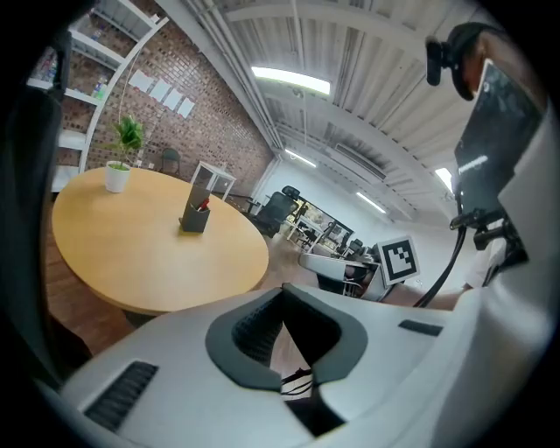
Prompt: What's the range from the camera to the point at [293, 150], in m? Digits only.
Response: 4.48

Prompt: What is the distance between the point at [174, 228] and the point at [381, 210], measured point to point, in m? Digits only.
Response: 5.05

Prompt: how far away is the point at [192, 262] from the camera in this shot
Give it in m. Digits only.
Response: 0.33

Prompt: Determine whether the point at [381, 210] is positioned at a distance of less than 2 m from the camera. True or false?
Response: false

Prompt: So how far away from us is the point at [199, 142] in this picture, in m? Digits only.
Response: 2.15

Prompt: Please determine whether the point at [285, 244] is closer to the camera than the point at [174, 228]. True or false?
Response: false

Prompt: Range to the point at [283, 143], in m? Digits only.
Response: 4.37

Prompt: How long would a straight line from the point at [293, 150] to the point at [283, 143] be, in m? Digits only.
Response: 0.46

